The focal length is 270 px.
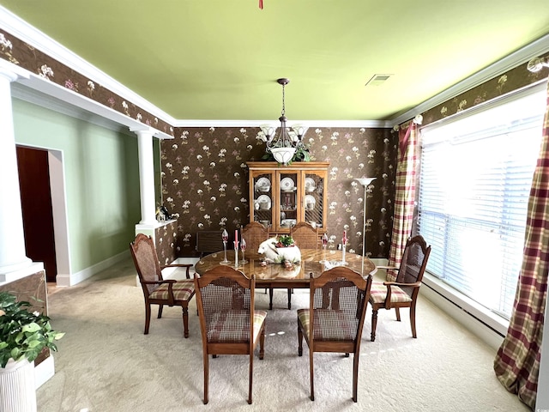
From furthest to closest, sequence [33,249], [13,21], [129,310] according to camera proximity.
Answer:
[33,249] → [129,310] → [13,21]

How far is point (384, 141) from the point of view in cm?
446

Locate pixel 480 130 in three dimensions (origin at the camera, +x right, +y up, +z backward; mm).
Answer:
(2109, 767, -2725)

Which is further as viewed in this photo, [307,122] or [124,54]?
[307,122]

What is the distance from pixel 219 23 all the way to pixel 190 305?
9.24ft

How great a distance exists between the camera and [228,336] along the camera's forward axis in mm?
1751

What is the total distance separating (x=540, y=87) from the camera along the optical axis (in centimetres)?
203

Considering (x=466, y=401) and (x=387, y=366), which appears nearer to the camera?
(x=466, y=401)

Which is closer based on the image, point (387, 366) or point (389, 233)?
point (387, 366)

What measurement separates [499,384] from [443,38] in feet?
8.32

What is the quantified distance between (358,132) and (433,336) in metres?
3.13

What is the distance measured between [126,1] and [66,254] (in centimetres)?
358

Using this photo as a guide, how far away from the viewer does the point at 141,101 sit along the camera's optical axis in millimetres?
3326

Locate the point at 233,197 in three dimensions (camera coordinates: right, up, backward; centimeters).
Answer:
(-70, 14, -455)

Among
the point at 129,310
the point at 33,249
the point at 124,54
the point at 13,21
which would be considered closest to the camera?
the point at 13,21

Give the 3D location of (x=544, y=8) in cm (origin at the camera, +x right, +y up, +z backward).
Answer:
(162, 118, -160)

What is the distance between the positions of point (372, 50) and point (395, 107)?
180cm

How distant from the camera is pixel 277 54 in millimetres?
2158

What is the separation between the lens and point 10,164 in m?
1.81

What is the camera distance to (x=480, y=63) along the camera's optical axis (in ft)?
7.61

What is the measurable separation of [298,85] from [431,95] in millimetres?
1661

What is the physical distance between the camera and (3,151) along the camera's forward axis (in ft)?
5.80

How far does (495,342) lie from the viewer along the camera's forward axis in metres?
2.34
